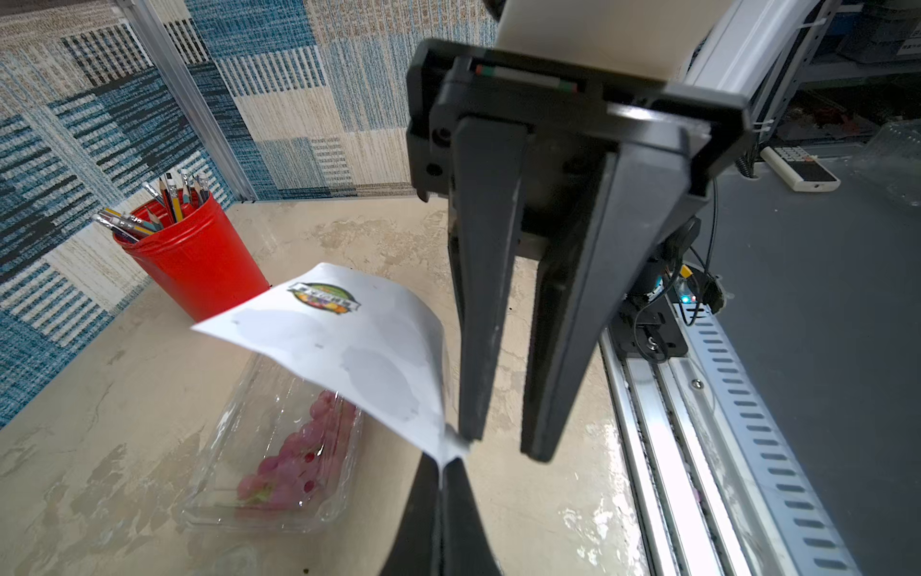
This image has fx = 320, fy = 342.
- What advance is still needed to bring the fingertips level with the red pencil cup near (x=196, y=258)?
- About 11.6 inches.
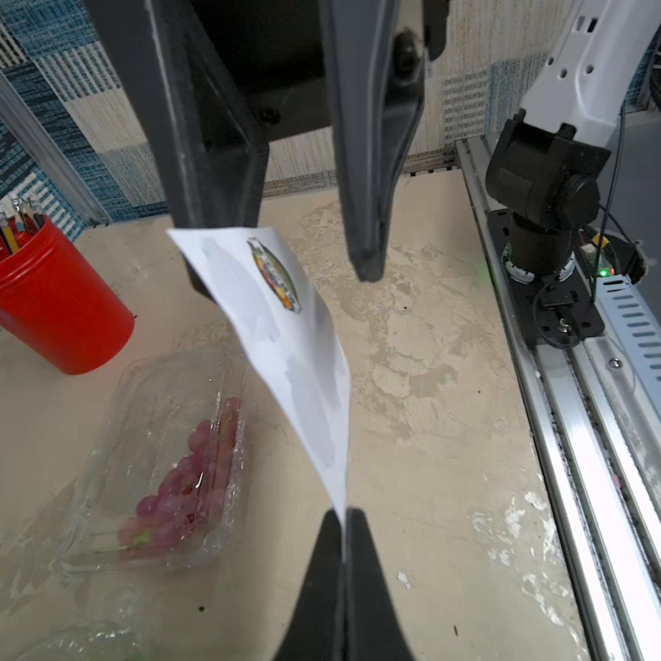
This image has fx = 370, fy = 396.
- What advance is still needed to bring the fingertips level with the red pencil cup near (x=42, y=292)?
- About 11.8 inches.
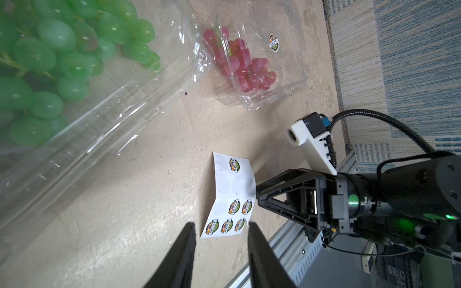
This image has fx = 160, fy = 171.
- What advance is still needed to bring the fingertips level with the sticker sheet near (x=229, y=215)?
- About 3.7 inches.
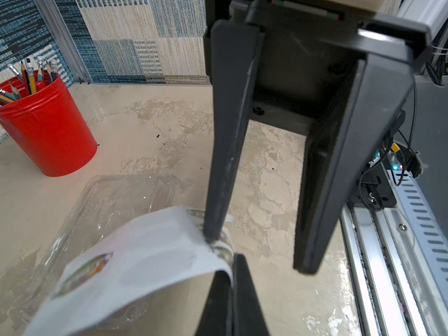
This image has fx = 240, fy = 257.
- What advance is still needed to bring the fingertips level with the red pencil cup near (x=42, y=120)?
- About 11.3 inches.
